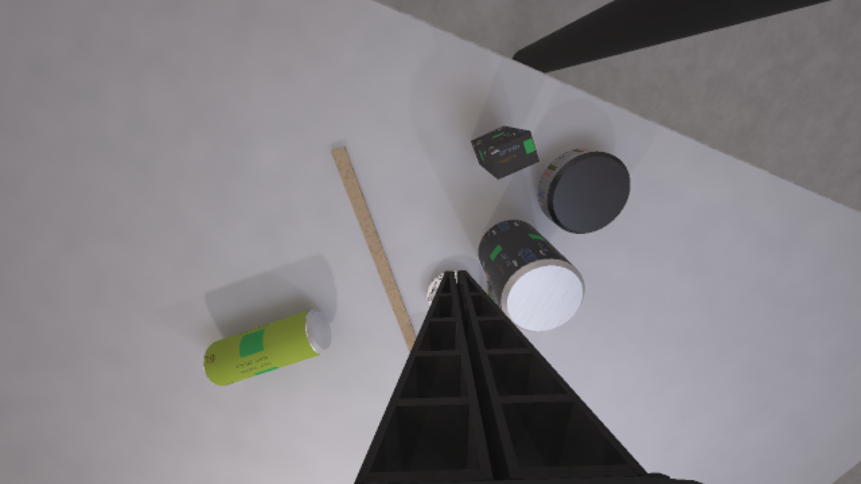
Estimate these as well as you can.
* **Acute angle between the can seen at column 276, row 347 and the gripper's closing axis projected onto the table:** 18 degrees
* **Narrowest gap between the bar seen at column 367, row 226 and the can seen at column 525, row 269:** 10.3 centimetres
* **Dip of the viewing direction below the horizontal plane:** 67 degrees
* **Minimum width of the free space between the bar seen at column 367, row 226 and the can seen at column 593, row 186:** 18.1 centimetres
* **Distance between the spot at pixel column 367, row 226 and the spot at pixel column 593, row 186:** 23.6 centimetres
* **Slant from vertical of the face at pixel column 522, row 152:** 90 degrees
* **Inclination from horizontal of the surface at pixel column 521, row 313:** 0 degrees
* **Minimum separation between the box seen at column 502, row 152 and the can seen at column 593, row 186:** 4.2 centimetres
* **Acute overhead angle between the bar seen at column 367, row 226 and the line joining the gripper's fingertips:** 75 degrees
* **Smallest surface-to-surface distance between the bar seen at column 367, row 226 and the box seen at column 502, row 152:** 12.3 centimetres
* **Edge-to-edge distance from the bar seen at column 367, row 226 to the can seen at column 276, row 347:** 8.1 centimetres
